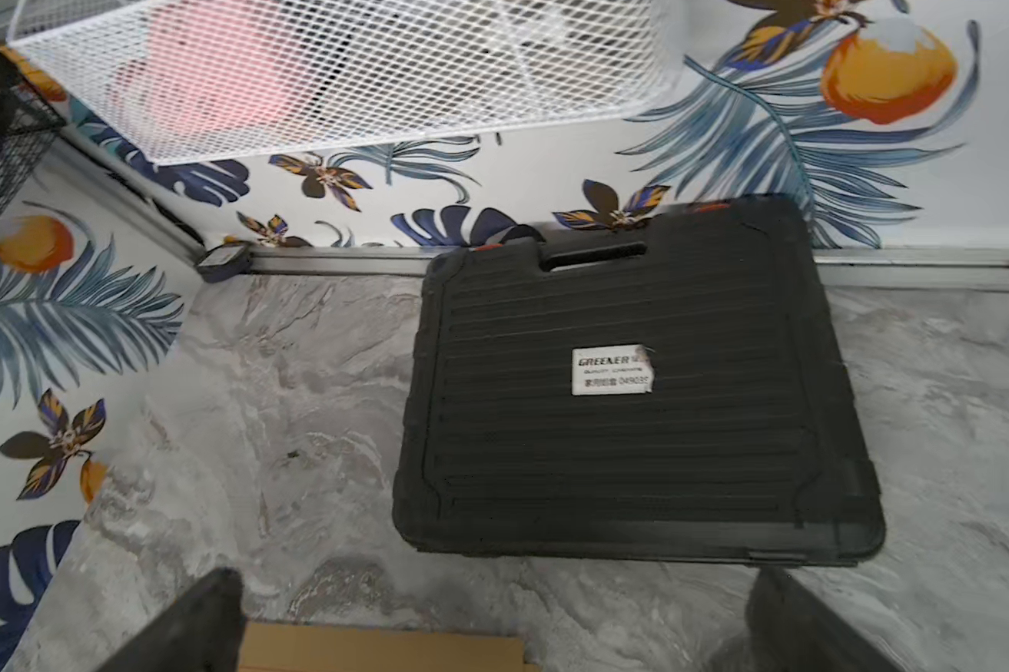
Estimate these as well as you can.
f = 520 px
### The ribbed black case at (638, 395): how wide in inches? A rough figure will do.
I'd put it at 15 inches.

